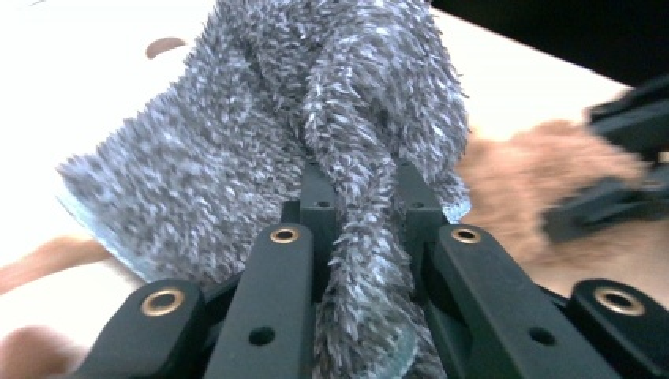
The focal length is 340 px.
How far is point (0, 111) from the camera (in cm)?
29.2
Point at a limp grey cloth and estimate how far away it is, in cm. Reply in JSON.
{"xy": [316, 81], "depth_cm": 11.2}
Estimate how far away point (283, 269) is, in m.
0.067
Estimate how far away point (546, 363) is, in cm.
4.6
